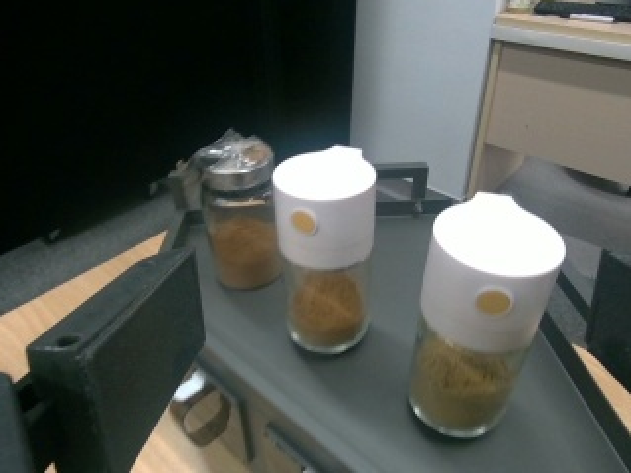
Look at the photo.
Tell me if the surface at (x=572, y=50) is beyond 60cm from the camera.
yes
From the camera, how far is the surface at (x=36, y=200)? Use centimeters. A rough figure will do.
155
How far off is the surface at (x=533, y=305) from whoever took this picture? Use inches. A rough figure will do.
7
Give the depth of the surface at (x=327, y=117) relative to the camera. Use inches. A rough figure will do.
76
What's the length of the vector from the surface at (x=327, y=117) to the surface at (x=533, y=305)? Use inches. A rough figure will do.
72
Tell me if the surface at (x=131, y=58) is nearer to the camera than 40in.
no
